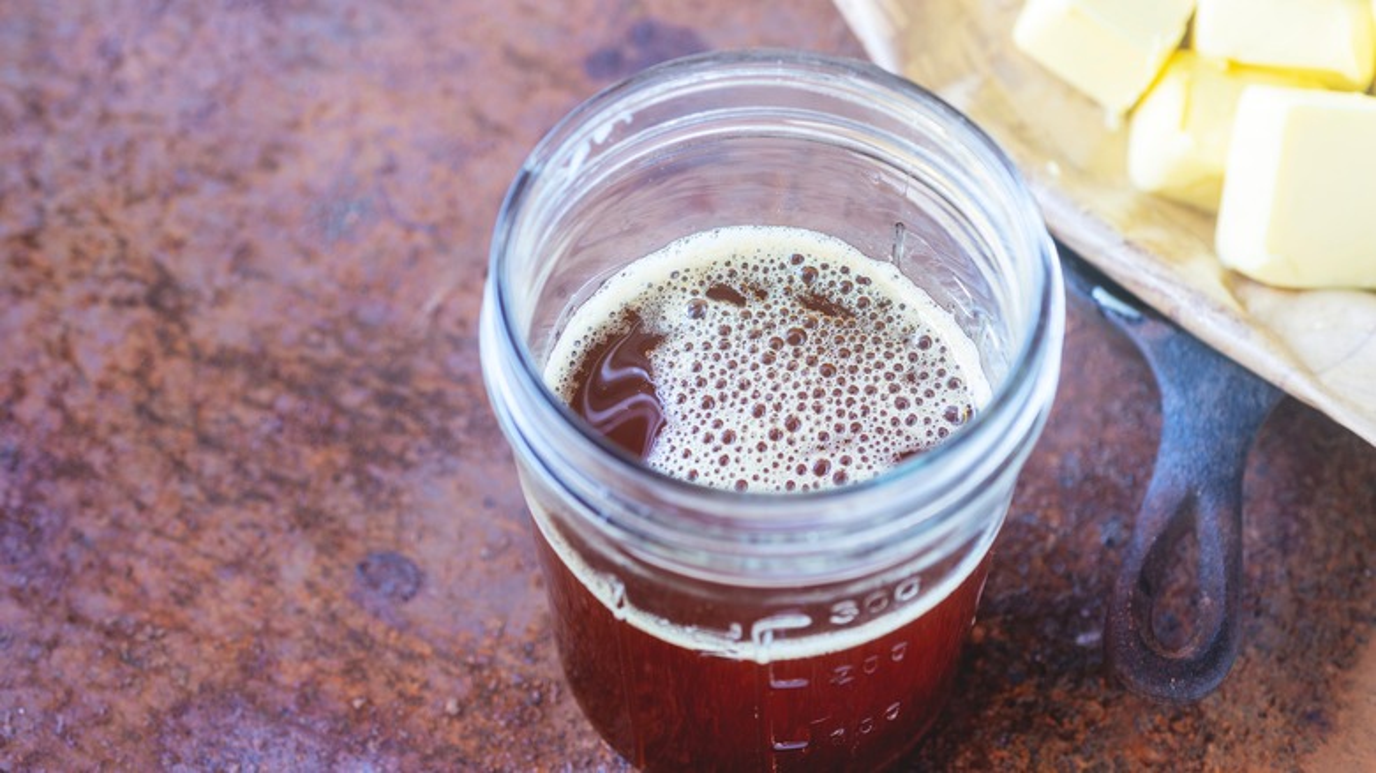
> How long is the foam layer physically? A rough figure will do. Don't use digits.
Sixty-six millimetres.
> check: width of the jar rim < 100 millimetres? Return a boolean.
True
